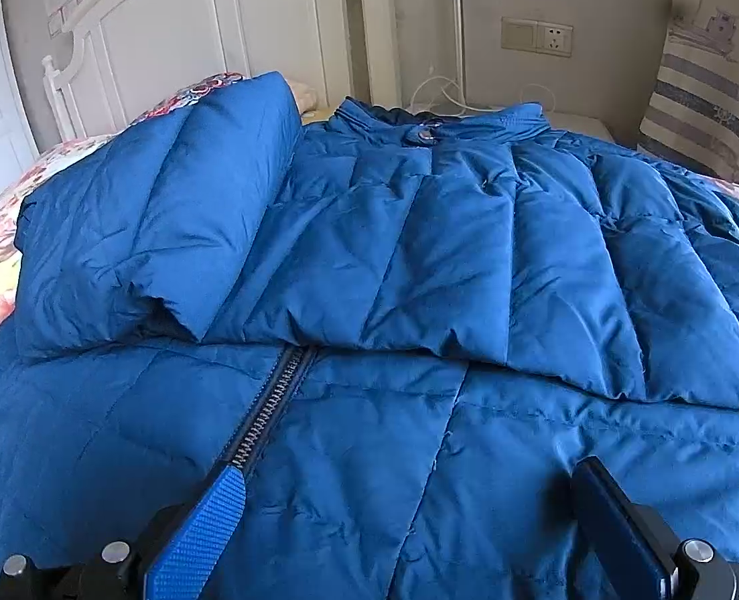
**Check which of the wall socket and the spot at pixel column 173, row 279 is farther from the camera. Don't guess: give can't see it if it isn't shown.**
the wall socket

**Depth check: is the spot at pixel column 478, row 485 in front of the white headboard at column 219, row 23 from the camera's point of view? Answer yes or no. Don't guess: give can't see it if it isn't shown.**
yes

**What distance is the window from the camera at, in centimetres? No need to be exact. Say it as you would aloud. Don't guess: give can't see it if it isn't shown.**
can't see it

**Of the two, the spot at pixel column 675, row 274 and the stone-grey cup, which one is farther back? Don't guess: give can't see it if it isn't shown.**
can't see it

